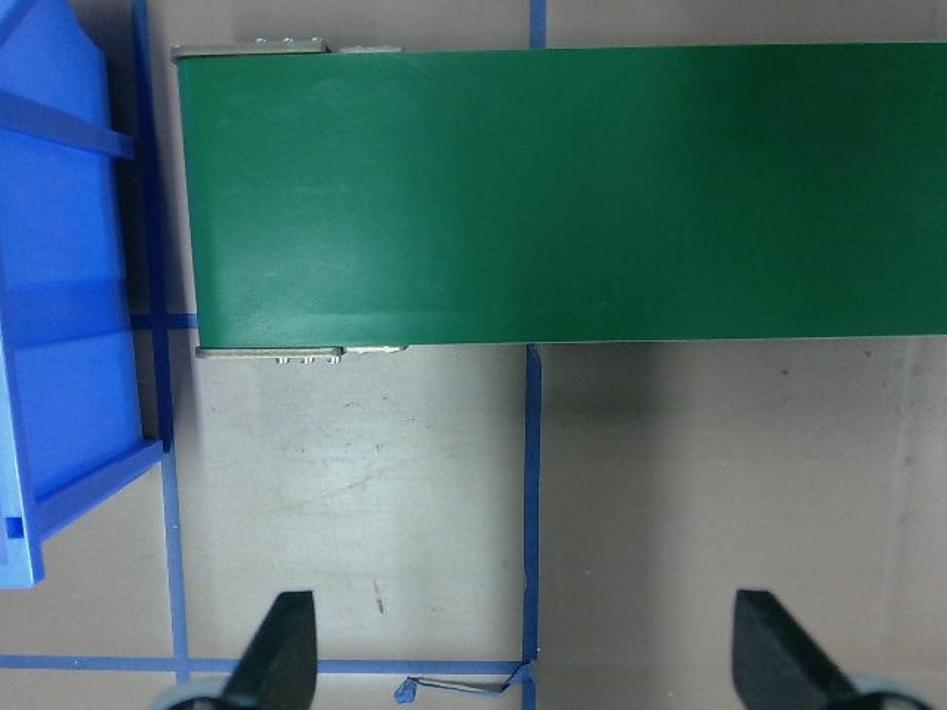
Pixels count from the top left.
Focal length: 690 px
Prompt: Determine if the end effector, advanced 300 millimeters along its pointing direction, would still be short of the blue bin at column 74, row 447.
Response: no

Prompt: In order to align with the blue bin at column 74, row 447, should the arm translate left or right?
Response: left

